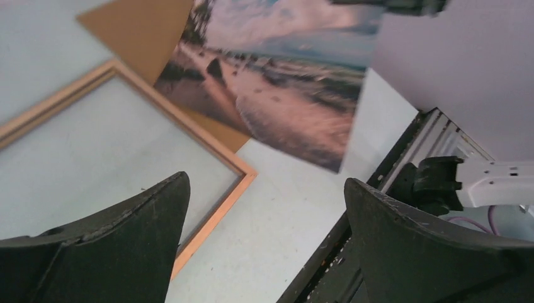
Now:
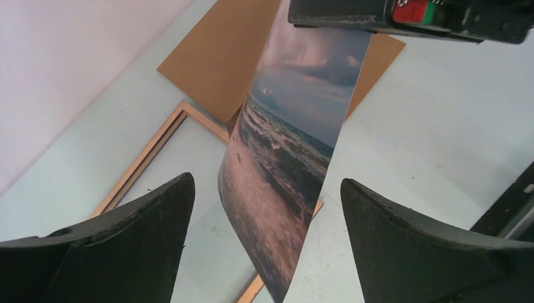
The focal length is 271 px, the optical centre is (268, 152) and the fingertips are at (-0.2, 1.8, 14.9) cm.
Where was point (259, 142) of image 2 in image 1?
[302, 81]
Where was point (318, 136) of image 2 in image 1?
[357, 63]
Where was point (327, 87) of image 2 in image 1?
[359, 36]
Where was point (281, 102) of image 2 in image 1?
[322, 50]
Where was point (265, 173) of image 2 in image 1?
[310, 98]
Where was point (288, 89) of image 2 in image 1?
[328, 42]
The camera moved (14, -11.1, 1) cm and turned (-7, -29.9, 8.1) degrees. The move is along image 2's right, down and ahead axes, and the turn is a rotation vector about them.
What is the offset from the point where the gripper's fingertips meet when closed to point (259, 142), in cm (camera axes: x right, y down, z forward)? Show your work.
In image 1: (302, 81)
Lens distortion: small
Corrected for the turn = (302, 81) rotated by (7, 29.9, -8.1) degrees = (461, 4)
Disparity in x = 461 - 259 = 202 px
Pixels from centre = 461 - 268 = 193 px
Depth = (focal length · move right - pixels from centre · move ahead) / disparity = (271 · 14 - 193 · 1) / 202 = (3794 - 193) / 202 = 3601 / 202 = 17.8 cm
Right of the camera = (x - centre x) · depth / focal length = (259 - 268) · 17.8 / 271 = -0.6 cm
Down from the camera = (y - centre y) · depth / focal length = (142 - 152) · 17.8 / 271 = -0.7 cm
Offset = (right, down, depth) - fingertips = (-0.6, -0.7, 17.8) - (-0.2, 1.8, 14.9) = (-0.4, -2.5, 2.9) cm
Is that point where the fingertips would close? no
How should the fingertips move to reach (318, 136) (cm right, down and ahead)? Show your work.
In image 1: (357, 63)
Lens distortion: small
Corrected for the turn = (357, 63) rotated by (7, 29.9, -8.1) degrees = (558, -54)
Disparity in x = 558 - 318 = 240 px
Pixels from centre = 558 - 268 = 290 px
Depth = (focal length · move right - pixels from centre · move ahead) / disparity = (271 · 14 - 290 · 1) / 240 = (3794 - 290) / 240 = 3504 / 240 = 14.6 cm
Right of the camera = (x - centre x) · depth / focal length = (318 - 268) · 14.6 / 271 = 2.7 cm
Down from the camera = (y - centre y) · depth / focal length = (136 - 152) · 14.6 / 271 = -0.9 cm
Offset = (right, down, depth) - fingertips = (2.7, -0.9, 14.6) - (-0.2, 1.8, 14.9) = (2.9, -2.7, -0.3) cm
Is that point where the fingertips would close? no
